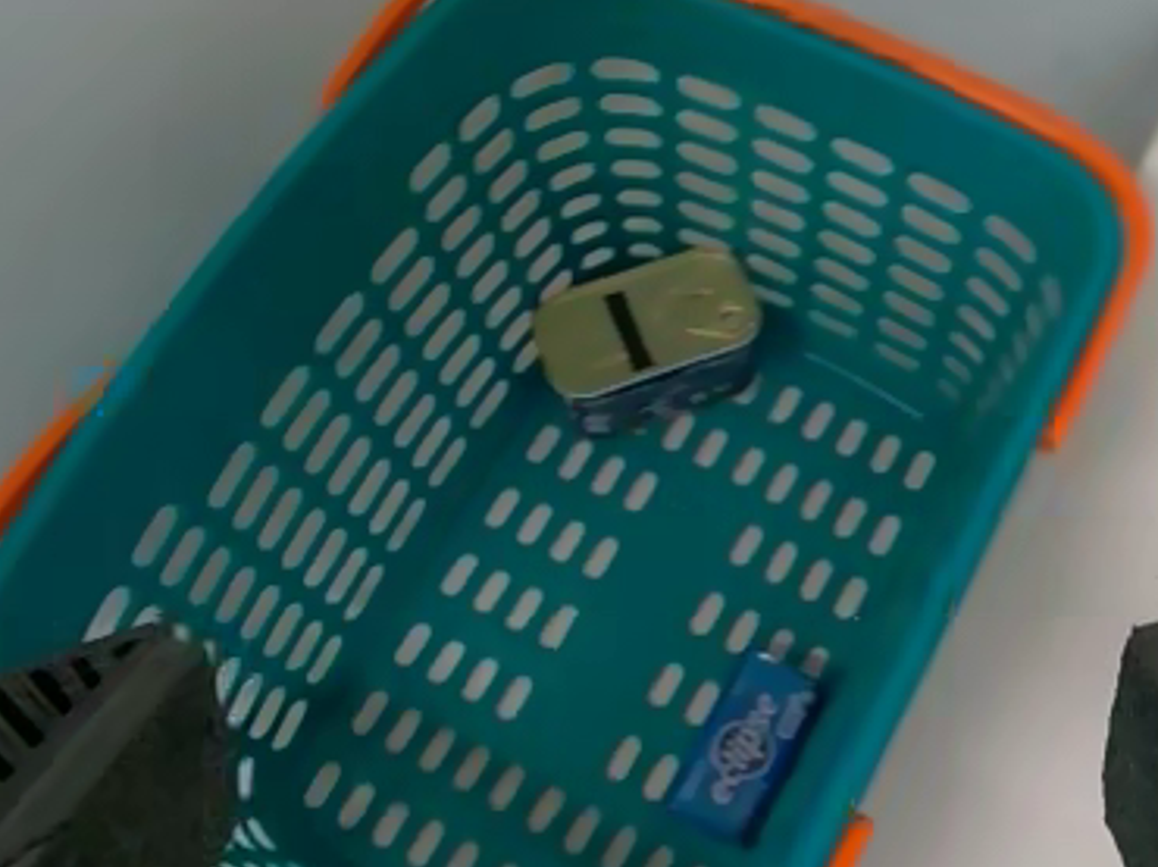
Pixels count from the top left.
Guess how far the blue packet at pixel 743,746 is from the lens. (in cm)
51.4

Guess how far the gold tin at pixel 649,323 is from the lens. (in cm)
55.6

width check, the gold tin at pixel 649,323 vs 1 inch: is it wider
yes

